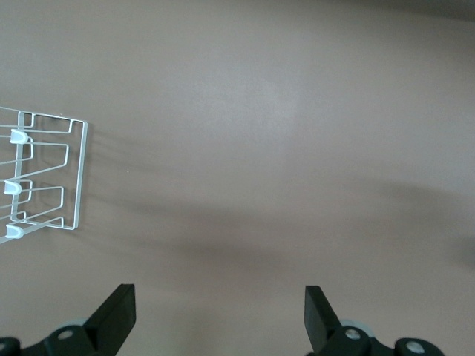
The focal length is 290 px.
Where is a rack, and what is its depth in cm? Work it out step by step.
Location: (44, 175)
Edges: (43, 114), (43, 227)
Size in pixels = 227 - 114 = 113 px
Actual size: about 23.2 cm
Distance = focal length * actual size / size in pixels = 290 * 23.2 / 113 = 59.5 cm
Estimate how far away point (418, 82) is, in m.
0.56
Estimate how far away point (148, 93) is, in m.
0.57
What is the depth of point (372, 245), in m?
0.60
